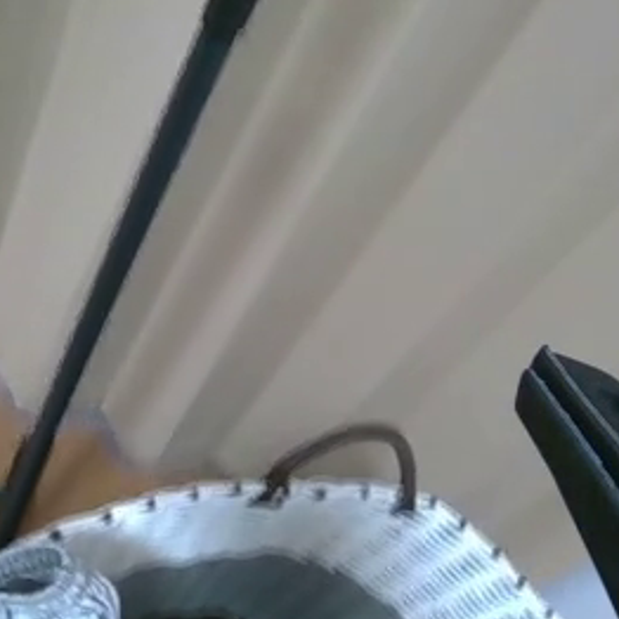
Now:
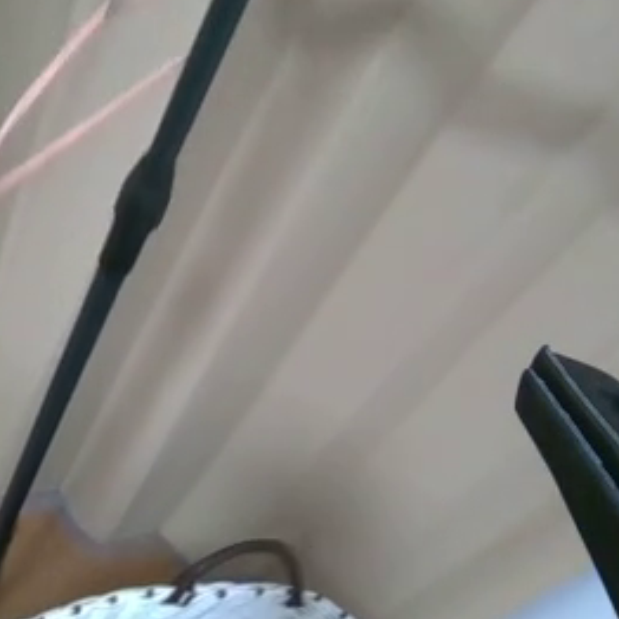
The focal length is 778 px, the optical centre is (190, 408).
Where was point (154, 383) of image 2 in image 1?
[212, 281]
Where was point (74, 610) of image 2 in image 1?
[147, 505]
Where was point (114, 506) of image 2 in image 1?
[163, 427]
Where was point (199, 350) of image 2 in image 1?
[267, 237]
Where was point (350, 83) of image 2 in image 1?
out of view
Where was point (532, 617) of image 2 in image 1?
out of view
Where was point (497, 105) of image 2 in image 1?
out of view
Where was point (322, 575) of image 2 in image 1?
hidden
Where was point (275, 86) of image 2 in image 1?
out of view
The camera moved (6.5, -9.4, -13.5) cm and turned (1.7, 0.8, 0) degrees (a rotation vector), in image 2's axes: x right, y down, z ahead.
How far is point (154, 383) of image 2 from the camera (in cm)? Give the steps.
Same point in image 1: (212, 281)
Lens distortion: small
Corrected for the turn = (212, 281) rotated by (-1.7, -0.8, 0) degrees = (201, 305)
Disparity in y = 305 - 383 = -78 px
Pixels from centre = 305 - 408 = -103 px
Depth = (focal length · move down - pixels from centre · move ahead) / disparity = (778 · (-9.4) - (-103) · (-13.5)) / (-78) = (-7313.2 - 1390.5) / (-78) = -8703.7 / (-78) = 111.6 cm
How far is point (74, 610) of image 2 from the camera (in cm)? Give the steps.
Same point in image 1: (147, 505)
Lens distortion: small
Corrected for the turn = (147, 505) rotated by (-1.7, -0.8, 0) degrees = (136, 529)
Disparity in y = 529 - 610 = -81 px
Pixels from centre = 529 - 408 = 121 px
Depth = (focal length · move down - pixels from centre · move ahead) / disparity = (778 · (-9.4) - 121 · (-13.5)) / (-81) = (-7313.2 - (-1633.5)) / (-81) = -5679.7 / (-81) = 70.1 cm
